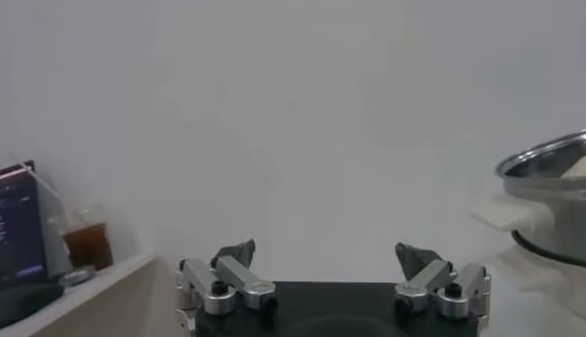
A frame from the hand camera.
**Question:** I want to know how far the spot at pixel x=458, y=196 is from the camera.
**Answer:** Roughly 64.7cm from the viewpoint.

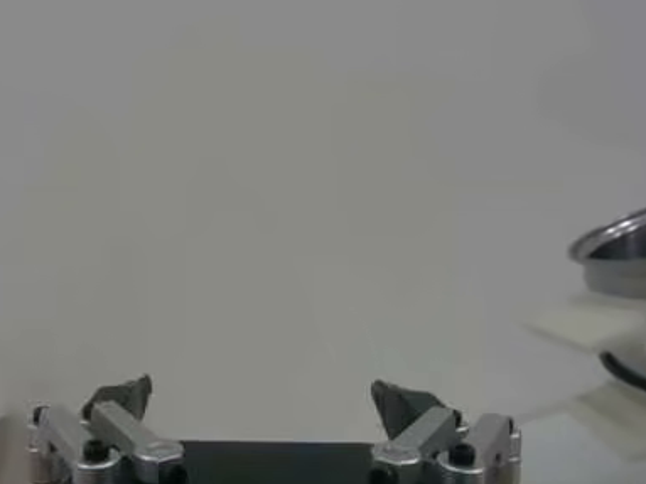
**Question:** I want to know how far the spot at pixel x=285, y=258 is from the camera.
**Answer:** Roughly 65.0cm from the viewpoint.

